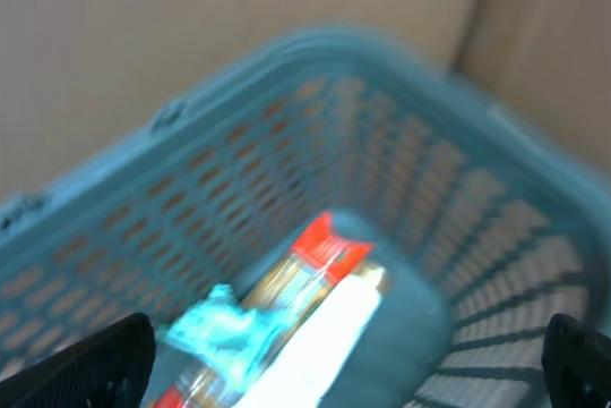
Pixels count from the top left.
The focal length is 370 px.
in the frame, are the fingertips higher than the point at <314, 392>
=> Yes.
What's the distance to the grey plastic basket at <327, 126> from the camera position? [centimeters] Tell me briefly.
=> 36.6cm or so.
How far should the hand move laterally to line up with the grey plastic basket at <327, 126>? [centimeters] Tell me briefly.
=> Estimate: 1.5cm to the left.
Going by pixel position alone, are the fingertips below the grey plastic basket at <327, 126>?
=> Yes.
